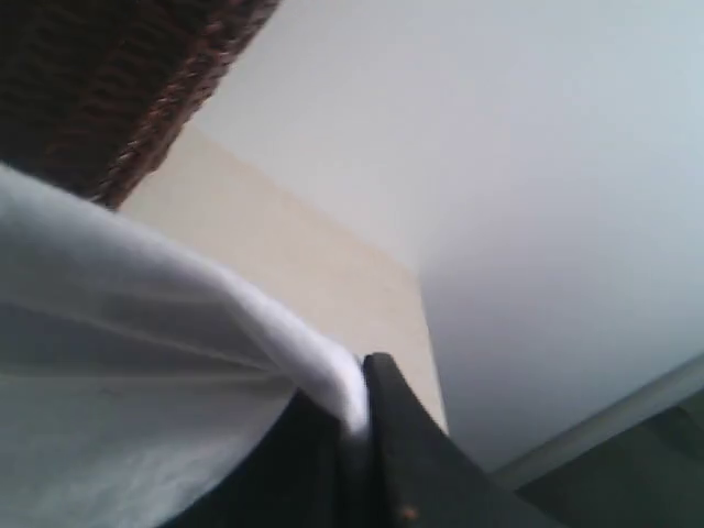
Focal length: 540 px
the surface at (652, 191) observed depth - 72.3 cm
measured distance the surface at (484, 482) to the surface at (603, 224) - 76.2 cm
the surface at (484, 482) distance to camera - 7.1 cm
sensor-to-surface at (136, 158) distance - 38.5 cm
estimated depth of the surface at (693, 272) - 80.6 cm
the surface at (257, 220) camera distance - 63.5 cm
